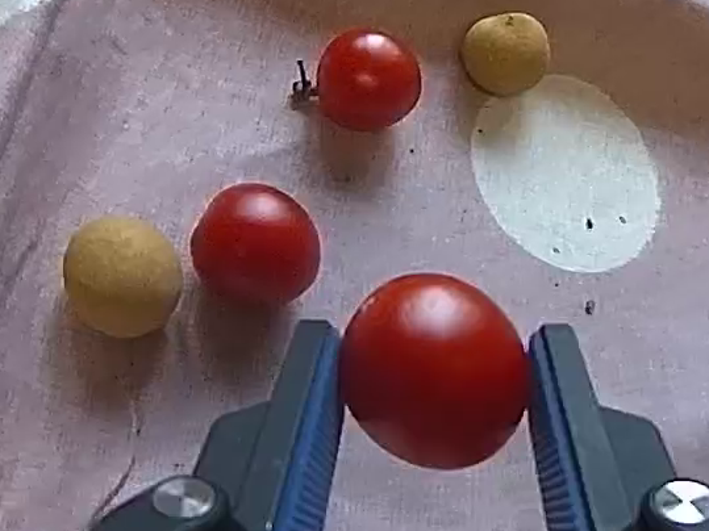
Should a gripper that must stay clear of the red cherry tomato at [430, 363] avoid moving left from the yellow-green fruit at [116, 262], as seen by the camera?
No.

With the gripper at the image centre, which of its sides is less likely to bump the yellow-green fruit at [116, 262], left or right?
Right.

